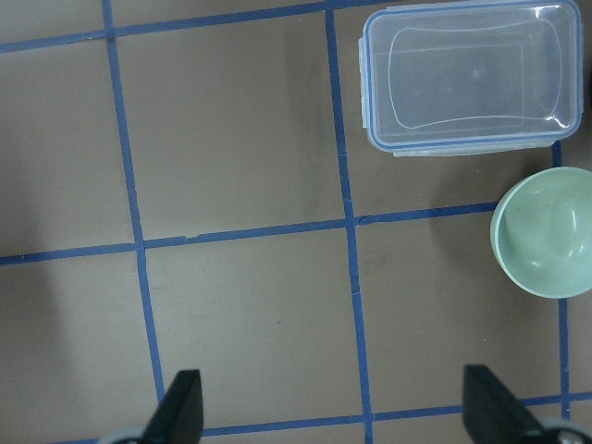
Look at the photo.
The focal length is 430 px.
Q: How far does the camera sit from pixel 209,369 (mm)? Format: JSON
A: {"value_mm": 513}
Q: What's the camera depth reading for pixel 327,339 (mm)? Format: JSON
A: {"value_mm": 506}
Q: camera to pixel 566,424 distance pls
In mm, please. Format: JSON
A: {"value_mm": 512}
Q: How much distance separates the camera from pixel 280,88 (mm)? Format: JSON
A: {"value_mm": 473}
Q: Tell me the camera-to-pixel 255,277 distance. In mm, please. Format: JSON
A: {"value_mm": 499}
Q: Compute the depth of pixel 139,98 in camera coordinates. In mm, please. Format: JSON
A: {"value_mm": 478}
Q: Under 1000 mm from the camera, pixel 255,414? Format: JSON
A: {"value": true}
